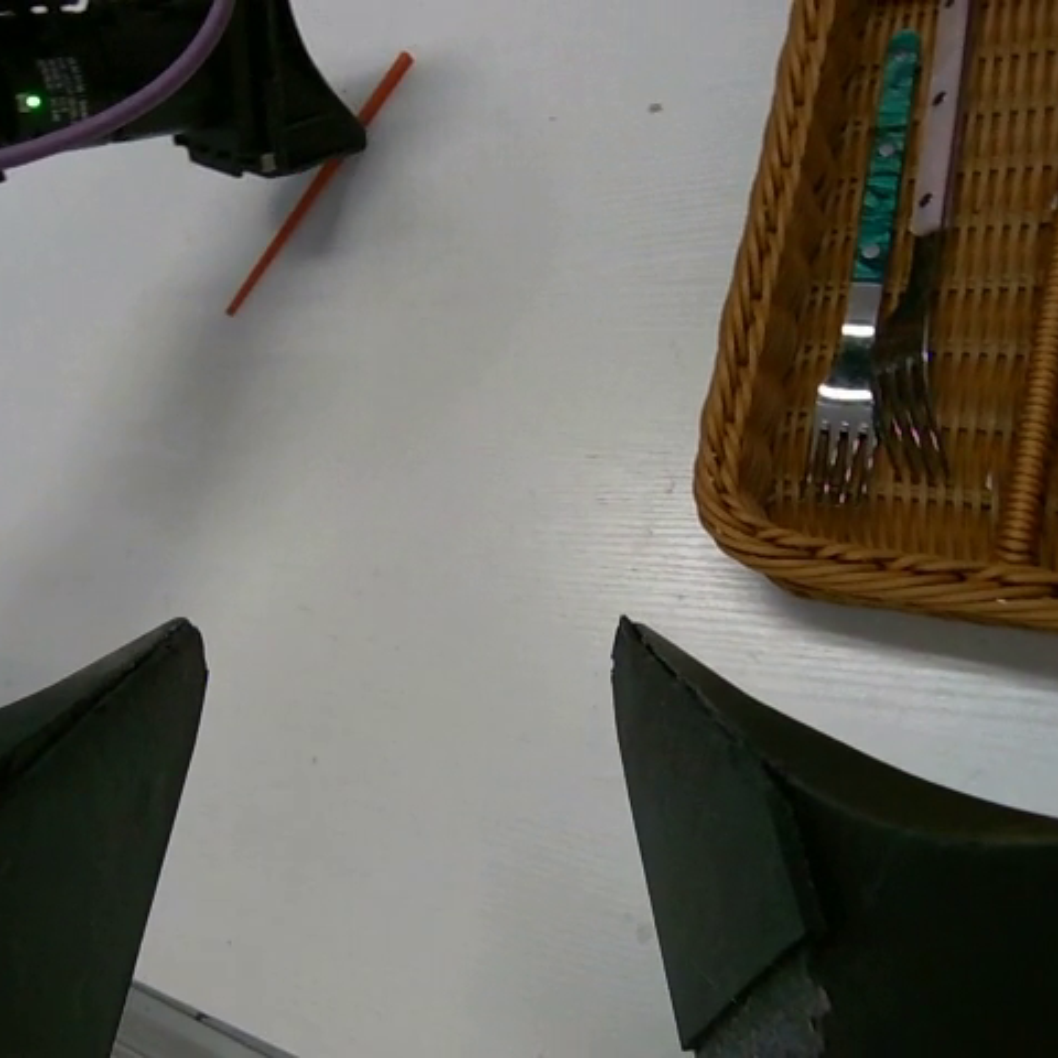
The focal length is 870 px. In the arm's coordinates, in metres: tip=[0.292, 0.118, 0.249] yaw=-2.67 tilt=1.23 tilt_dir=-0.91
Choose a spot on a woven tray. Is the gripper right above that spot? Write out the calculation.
Woven tray: pixel (1032, 419)
Going straight down, the gripper lands at: (706, 733)
Error right in the image ≈ 0.123 m
Error up in the image ≈ 0.092 m
Image right, in the arm's axes = (cos(yaw), sin(yaw)) = (cos(-2.67), sin(-2.67)) = (-0.891, -0.454)
Image up, in the arm's axes = (-sin(yaw), cos(yaw)) = (0.454, -0.891)
Move = error right × image right + error up × image up = 0.123 × (-0.891, -0.454) + 0.092 × (0.454, -0.891) = (-0.068, -0.138) m
New position = tip + move = (0.292, 0.118) + (-0.068, -0.138) = (0.224, -0.020) m
Distance to move = √((-0.068)² + (-0.138)²) = 0.154 m
Lined up (within 0.02 m)? 0.154 ≥ 0.02, so no
